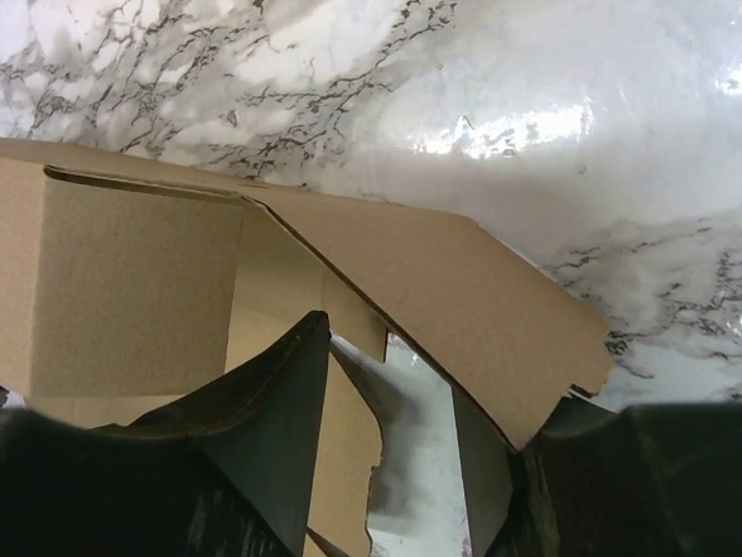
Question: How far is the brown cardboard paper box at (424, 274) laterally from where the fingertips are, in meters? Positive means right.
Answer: 0.010

